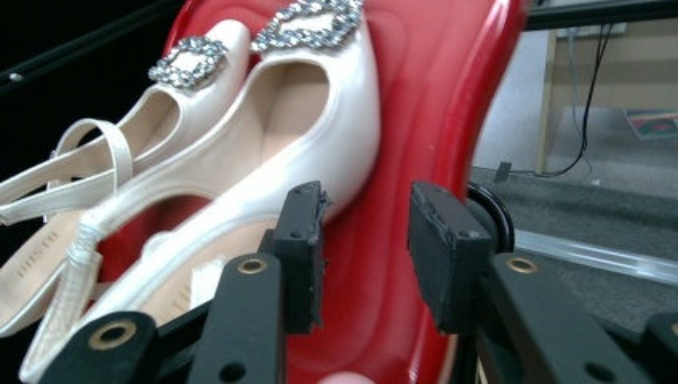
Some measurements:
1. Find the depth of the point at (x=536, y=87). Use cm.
196.8 centimetres
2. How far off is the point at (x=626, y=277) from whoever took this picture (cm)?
108.0 centimetres
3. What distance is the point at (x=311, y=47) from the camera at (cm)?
16.3 centimetres
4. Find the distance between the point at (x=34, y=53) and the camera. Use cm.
88.3 centimetres
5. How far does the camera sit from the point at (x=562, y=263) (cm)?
117.1 centimetres
